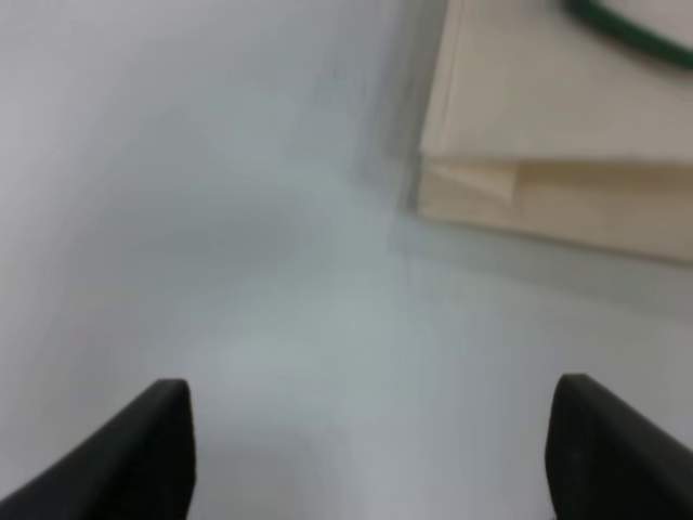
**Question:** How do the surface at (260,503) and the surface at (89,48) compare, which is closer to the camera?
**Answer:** the surface at (260,503)

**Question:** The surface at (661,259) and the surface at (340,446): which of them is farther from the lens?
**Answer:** the surface at (661,259)

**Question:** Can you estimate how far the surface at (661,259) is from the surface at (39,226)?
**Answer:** 392 mm

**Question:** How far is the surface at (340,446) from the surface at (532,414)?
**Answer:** 105 mm

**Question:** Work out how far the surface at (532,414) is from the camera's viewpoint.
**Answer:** 357 mm

